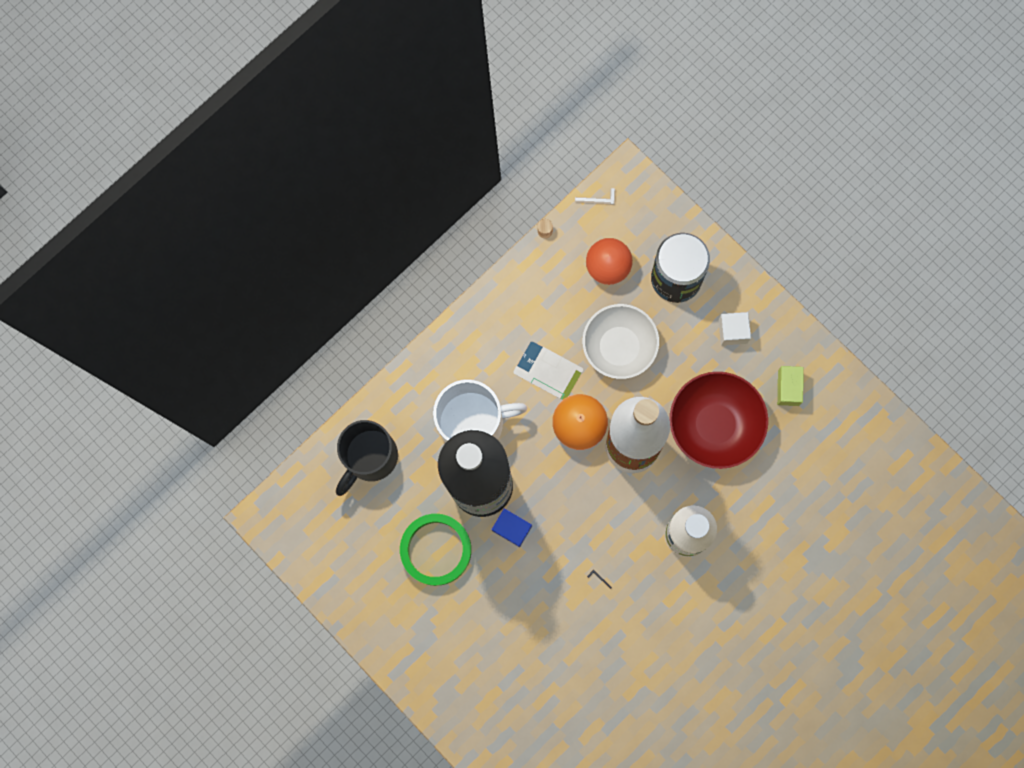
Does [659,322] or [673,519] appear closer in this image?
[673,519]

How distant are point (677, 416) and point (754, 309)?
0.198m

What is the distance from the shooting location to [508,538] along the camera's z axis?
1932 mm

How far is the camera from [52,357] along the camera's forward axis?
2.947 meters

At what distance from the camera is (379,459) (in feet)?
6.506

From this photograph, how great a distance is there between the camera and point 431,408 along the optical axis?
78.69 inches

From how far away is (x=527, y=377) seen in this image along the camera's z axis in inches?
78.82

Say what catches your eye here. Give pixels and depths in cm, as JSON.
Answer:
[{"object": "can", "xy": [680, 267], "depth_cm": 191.3}]

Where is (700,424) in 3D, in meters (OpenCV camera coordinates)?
(0.266, 0.057, 1.979)

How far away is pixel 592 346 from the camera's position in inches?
78.54

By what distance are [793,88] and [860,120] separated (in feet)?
0.518

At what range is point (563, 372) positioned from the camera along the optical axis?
6.568 feet

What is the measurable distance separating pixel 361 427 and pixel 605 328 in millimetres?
374

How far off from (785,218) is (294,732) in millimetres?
1459

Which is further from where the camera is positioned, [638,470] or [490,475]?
[638,470]

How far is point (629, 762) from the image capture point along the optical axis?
6.235 ft

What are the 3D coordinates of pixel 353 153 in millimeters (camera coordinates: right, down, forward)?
(-253, -369, 2244)

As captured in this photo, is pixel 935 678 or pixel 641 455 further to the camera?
pixel 935 678
